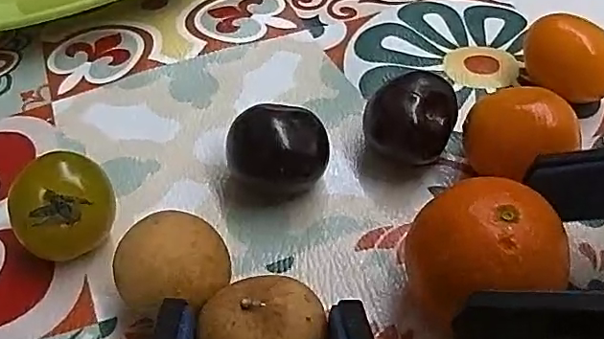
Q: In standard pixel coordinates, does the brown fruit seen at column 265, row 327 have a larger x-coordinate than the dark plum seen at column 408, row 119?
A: No
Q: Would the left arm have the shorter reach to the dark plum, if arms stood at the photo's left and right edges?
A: No
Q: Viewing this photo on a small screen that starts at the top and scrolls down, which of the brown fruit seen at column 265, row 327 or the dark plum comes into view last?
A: The brown fruit
